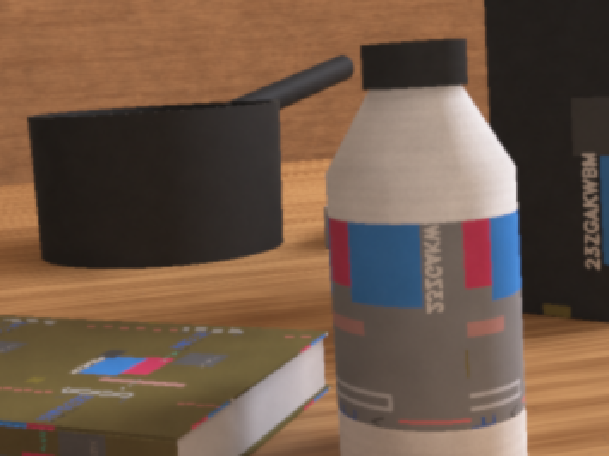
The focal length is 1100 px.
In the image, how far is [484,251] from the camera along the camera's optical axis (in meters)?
0.302

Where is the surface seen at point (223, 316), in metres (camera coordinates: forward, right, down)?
(0.526, -0.038, 0.042)

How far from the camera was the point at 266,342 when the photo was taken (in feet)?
1.270

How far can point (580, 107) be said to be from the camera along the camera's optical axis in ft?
1.551

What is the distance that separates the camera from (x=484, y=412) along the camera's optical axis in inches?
12.07

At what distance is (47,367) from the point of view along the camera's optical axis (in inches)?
14.35

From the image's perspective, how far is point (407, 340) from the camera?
30.2 centimetres

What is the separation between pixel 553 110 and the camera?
0.481 m

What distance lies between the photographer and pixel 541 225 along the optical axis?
0.492 meters

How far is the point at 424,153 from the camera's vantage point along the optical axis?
0.976 ft
